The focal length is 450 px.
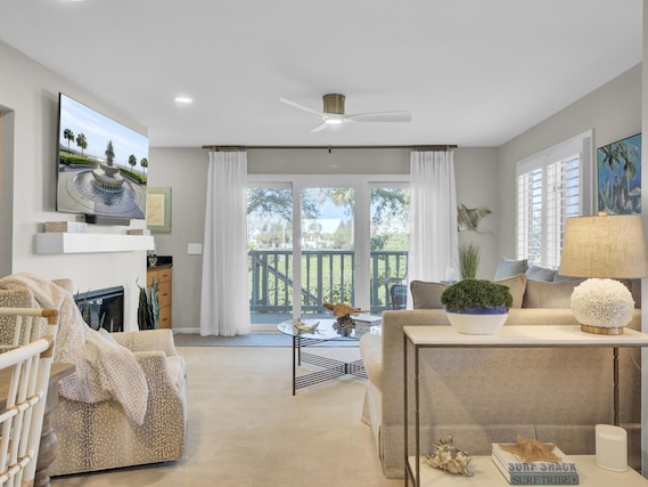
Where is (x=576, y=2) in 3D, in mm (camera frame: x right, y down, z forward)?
(1293, -1229, 2267)

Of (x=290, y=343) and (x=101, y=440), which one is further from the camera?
(x=290, y=343)

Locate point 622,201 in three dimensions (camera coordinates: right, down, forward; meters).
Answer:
(2.16, -0.30, 3.20)

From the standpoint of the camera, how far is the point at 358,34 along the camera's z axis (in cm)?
264

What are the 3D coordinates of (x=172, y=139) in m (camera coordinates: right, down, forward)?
(-1.78, -1.22, 5.34)

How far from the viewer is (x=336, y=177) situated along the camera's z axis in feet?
18.7

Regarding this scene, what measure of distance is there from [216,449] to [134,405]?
0.59 m

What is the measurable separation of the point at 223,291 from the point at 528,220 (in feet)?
11.9

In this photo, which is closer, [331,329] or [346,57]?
[346,57]

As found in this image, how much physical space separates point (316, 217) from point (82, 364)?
150 inches

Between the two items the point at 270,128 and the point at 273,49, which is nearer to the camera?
the point at 273,49

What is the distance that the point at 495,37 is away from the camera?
266 cm

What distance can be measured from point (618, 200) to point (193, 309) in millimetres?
4729

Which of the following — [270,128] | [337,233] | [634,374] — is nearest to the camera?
[634,374]

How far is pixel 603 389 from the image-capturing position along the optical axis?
2.18 m

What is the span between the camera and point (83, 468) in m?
2.26

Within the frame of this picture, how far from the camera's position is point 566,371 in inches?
86.0

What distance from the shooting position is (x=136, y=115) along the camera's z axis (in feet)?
14.5

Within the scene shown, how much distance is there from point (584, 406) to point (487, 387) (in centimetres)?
49

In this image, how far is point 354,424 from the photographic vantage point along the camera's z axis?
2843 millimetres

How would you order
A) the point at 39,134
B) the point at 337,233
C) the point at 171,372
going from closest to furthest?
the point at 171,372
the point at 39,134
the point at 337,233

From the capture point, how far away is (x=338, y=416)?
296 cm

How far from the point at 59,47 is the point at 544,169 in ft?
13.6
